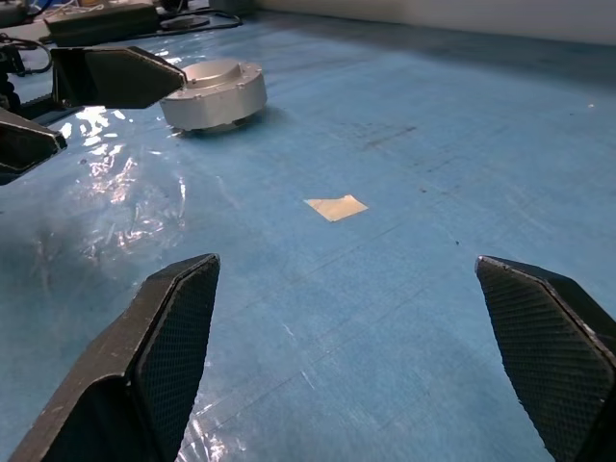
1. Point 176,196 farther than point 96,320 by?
0.077 m
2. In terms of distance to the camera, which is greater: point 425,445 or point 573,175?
Point 573,175
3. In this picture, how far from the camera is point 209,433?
0.127 m
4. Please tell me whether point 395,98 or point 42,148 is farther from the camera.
Point 395,98
